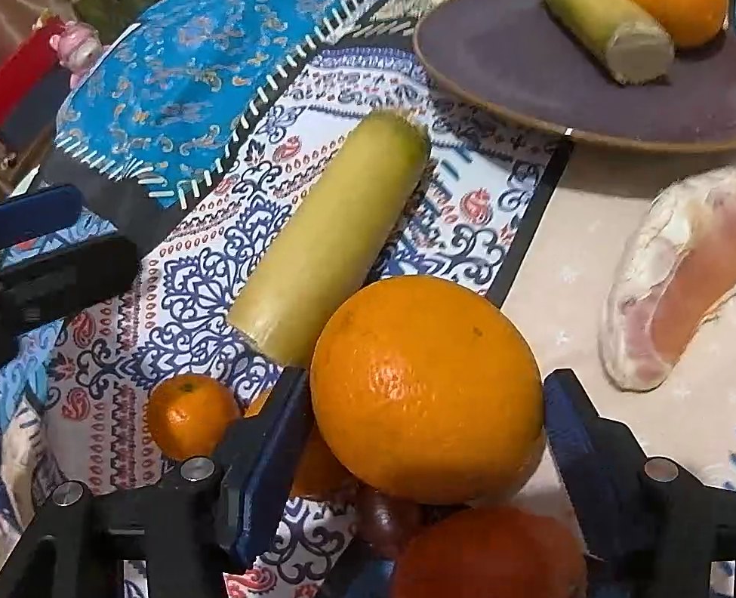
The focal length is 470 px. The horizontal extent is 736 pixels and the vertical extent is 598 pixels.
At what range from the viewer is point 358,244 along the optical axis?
16.4cm

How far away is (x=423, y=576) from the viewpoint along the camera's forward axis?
89 mm

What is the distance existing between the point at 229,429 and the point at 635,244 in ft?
0.416

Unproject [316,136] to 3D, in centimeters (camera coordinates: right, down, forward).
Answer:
(-2.7, -8.1, 22.5)

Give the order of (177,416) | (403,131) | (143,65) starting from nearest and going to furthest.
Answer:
(177,416), (403,131), (143,65)

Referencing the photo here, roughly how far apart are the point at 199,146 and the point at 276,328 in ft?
0.543

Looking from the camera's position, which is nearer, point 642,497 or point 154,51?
point 642,497

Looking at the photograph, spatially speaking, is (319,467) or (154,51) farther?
(154,51)

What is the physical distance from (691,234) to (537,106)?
8.8 cm

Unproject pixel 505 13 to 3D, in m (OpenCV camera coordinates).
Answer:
(0.077, -0.167, 0.227)

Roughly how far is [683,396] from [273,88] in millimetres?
260

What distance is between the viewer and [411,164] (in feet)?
0.578

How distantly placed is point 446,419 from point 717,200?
0.121 metres

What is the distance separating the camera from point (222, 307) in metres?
0.196

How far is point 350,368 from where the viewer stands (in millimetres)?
104

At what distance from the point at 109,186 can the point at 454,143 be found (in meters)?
0.244

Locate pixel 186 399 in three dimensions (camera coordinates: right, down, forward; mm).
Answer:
(-61, 34, 147)

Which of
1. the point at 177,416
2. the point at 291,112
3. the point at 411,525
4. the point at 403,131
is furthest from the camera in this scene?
the point at 291,112

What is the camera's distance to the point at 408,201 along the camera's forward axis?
190mm

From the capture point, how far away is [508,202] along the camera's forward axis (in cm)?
17.4

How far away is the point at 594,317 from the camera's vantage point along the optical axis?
0.466ft

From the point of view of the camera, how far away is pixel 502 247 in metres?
0.166

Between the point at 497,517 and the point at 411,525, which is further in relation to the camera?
the point at 411,525
